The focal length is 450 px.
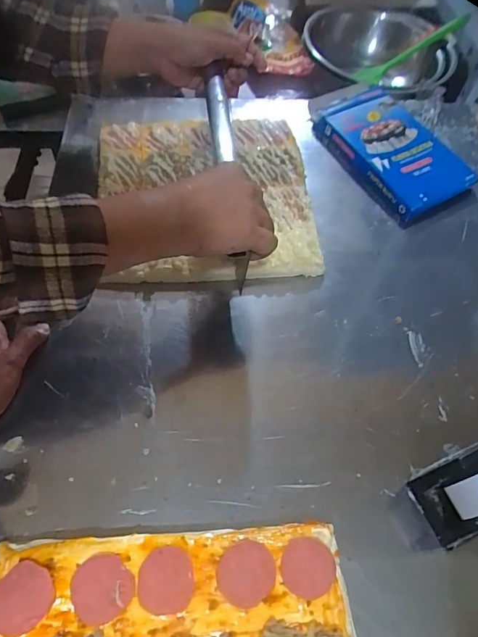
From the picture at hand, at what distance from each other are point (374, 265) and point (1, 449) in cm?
42.5

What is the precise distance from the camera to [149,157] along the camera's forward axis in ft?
1.816

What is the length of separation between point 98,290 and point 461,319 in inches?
15.75

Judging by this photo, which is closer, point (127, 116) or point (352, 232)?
point (352, 232)

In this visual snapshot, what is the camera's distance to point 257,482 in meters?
0.387

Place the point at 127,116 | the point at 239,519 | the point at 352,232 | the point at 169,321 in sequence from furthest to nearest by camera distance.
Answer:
the point at 127,116
the point at 352,232
the point at 169,321
the point at 239,519

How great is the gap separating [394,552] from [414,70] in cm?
80.3

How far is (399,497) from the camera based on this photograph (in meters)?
0.389

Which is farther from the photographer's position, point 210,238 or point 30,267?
point 210,238

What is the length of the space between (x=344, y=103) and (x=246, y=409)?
479mm

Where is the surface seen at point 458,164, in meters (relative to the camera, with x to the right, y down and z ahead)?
(0.291, -0.204, 0.587)

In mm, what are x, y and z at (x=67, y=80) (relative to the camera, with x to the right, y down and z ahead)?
(-198, -275, 513)

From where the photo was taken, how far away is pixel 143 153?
0.566 metres

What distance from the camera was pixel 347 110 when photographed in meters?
0.636

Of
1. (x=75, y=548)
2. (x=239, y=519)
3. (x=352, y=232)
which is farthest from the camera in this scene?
(x=352, y=232)

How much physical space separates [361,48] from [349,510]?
0.805 metres

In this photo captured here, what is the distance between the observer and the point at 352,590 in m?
0.346

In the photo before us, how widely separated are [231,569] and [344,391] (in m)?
0.194

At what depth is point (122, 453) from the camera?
39.0cm

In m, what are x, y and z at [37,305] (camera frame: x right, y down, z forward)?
(-0.144, -0.009, 0.319)

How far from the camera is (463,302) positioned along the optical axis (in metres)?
0.508

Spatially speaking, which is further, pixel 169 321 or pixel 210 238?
pixel 169 321

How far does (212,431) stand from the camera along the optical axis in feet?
1.342
